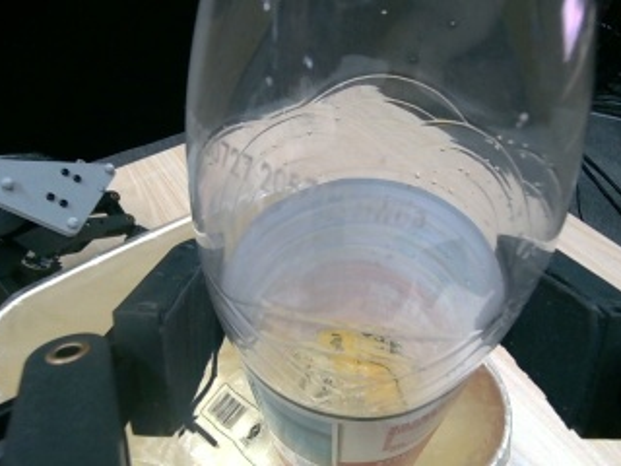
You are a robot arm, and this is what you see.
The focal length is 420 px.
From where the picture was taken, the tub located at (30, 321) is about 0.177 m away.
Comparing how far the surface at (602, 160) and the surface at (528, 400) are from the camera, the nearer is the surface at (528, 400).
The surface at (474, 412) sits 0.159 m from the camera.
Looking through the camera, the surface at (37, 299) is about 0.178 m away.
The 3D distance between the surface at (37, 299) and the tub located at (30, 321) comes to 0.009 m.
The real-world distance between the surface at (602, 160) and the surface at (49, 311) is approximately 1.735 m.
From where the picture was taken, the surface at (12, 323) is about 0.172 m away.
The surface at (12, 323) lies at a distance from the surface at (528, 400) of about 0.308 m.
